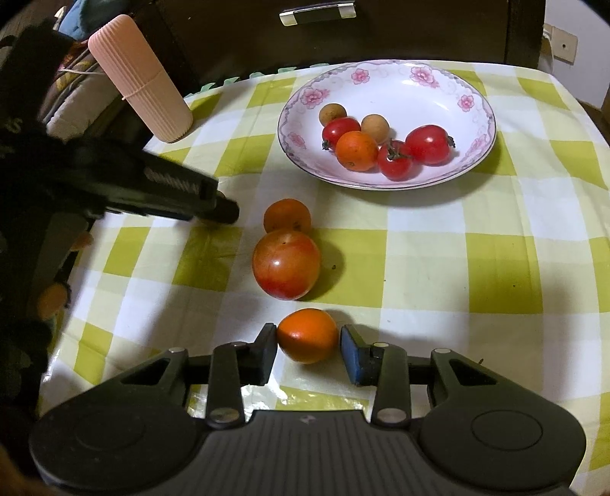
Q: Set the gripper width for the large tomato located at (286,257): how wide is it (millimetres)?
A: roughly 42 millimetres
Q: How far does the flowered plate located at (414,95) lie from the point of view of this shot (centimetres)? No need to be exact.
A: roughly 23 centimetres
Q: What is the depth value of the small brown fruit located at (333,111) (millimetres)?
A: roughly 217 millimetres
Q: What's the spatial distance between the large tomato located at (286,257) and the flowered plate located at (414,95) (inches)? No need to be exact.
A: roughly 8 inches
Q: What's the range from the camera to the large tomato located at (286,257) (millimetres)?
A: roughly 162 millimetres
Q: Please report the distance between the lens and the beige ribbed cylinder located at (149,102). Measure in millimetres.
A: roughly 252 millimetres
